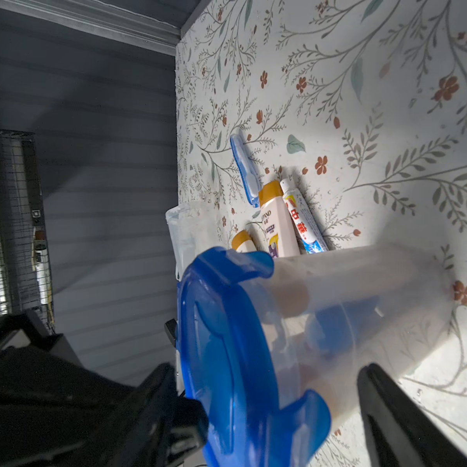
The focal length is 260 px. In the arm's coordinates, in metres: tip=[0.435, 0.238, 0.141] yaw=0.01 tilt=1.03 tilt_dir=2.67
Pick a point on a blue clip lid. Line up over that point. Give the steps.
Blue clip lid: pixel (260, 433)
Going straight down, the gripper lands at: (272, 378)
Offset right in the image ≈ 0.015 m, after correcting for the viewing angle (in raw pixels, the point is left of the landing spot)
Offset up in the image ≈ -0.003 m
Image right, in the arm's axes = (cos(yaw), sin(yaw)) = (cos(0.01), sin(0.01)) = (1.000, 0.010)
Image up, in the arm's axes = (-sin(yaw), cos(yaw)) = (-0.010, 1.000)
Move = offset right × image right + offset up × image up = 0.015 × (1.000, 0.010) + (-0.003) × (-0.010, 1.000) = (0.015, -0.003) m
Goal = tip + move = (0.435, 0.238) + (0.015, -0.003) = (0.450, 0.235) m
Length of the move = √(0.015² + (-0.003)²) = 0.015 m
Lined up already (within 0.02 m)? 0.015 < 0.02, so yes
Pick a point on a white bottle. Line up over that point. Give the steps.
White bottle: pixel (278, 227)
Going straight down, the gripper lands at: (272, 378)
Offset right in the image ≈ -0.143 m, after correcting for the viewing angle (in raw pixels, the point is right of the landing spot)
Offset up in the image ≈ 0.042 m
Image right, in the arm's axes = (cos(yaw), sin(yaw)) = (cos(0.01), sin(0.01)) = (1.000, 0.010)
Image up, in the arm's axes = (-sin(yaw), cos(yaw)) = (-0.010, 1.000)
Move = offset right × image right + offset up × image up = -0.143 × (1.000, 0.010) + 0.042 × (-0.010, 1.000) = (-0.143, 0.041) m
Goal = tip + move = (0.435, 0.238) + (-0.143, 0.041) = (0.292, 0.279) m
Length of the move = √((-0.143)² + 0.041²) = 0.149 m
Lined up already (within 0.02 m)? 0.149 ≥ 0.02, so no
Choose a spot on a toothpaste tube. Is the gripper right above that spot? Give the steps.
Toothpaste tube: pixel (301, 215)
Going straight down, the gripper lands at: (272, 378)
Offset right in the image ≈ -0.118 m, after correcting for the viewing angle (in raw pixels, the point is right of the landing spot)
Offset up in the image ≈ 0.055 m
Image right, in the arm's axes = (cos(yaw), sin(yaw)) = (cos(0.01), sin(0.01)) = (1.000, 0.010)
Image up, in the arm's axes = (-sin(yaw), cos(yaw)) = (-0.010, 1.000)
Move = offset right × image right + offset up × image up = -0.118 × (1.000, 0.010) + 0.055 × (-0.010, 1.000) = (-0.119, 0.054) m
Goal = tip + move = (0.435, 0.238) + (-0.119, 0.054) = (0.316, 0.292) m
Length of the move = √((-0.119)² + 0.054²) = 0.131 m
Lined up (within 0.02 m)? 0.131 ≥ 0.02, so no
